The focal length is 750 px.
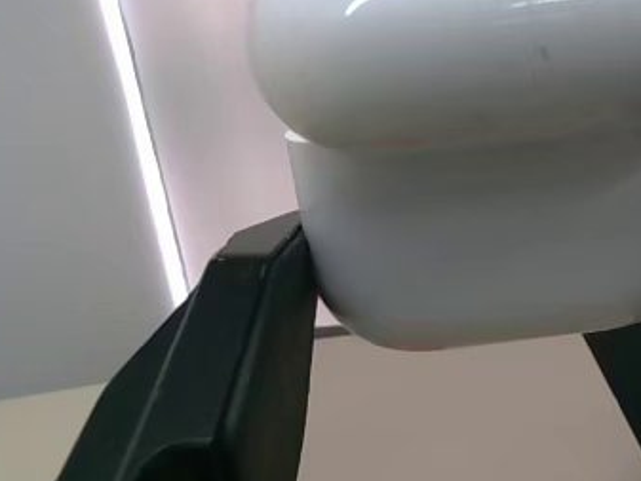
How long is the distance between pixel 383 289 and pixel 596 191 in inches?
1.10

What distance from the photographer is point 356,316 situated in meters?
0.094

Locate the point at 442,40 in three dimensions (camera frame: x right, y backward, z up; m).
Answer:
(0.011, -0.068, 0.019)

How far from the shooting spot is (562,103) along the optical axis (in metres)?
0.070

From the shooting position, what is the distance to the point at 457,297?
3.56 inches

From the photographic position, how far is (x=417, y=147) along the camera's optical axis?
78mm

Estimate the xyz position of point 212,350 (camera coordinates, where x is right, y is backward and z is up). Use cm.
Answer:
(-0.9, -6.9, -1.0)

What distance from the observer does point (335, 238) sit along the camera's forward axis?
90mm

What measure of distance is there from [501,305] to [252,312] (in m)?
0.032

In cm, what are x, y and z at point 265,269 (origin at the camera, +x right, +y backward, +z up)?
(-0.6, -8.2, -0.3)

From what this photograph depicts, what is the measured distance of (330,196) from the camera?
0.087 meters

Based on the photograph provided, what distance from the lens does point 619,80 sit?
67 millimetres

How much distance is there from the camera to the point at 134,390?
0.068m

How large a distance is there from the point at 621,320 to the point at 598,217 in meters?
0.014

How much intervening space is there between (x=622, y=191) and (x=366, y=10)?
0.036 metres

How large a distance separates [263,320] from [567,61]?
0.038m

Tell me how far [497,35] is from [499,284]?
33 mm

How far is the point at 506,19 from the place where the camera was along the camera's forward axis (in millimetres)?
66
